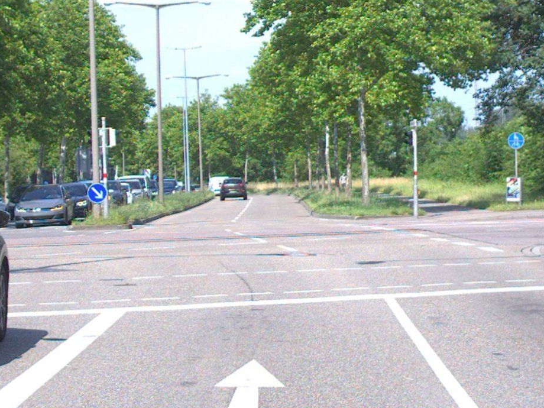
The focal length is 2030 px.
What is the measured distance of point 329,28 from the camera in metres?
79.0

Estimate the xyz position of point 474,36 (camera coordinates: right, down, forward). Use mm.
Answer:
(7635, -6286, 76384)

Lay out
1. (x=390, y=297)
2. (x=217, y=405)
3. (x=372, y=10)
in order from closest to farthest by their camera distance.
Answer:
(x=217, y=405)
(x=390, y=297)
(x=372, y=10)

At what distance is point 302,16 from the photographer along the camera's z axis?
78866 mm

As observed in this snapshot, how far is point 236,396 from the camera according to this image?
45.7ft

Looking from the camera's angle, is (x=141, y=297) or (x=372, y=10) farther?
(x=372, y=10)

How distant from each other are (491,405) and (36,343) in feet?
19.3

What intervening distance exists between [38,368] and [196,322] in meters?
4.88

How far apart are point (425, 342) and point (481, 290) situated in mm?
7057

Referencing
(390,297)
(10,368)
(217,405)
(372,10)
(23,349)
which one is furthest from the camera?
(372,10)

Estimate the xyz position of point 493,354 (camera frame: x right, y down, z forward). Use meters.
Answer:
(1.86, 1.26, 17.06)

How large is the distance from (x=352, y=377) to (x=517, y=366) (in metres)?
1.55

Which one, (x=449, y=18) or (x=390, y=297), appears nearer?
(x=390, y=297)

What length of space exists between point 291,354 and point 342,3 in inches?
2448

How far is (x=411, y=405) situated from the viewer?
1333 cm

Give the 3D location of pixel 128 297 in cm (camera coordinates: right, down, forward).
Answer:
(-171, 110, 2407)

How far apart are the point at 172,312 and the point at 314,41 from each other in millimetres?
58238

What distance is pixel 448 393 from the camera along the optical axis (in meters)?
14.1

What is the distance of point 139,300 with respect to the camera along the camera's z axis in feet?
78.1

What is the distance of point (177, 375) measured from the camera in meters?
15.3

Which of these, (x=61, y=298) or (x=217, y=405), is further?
(x=61, y=298)

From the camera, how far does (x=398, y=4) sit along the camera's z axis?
7414 cm

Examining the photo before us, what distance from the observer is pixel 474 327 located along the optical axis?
1956 centimetres
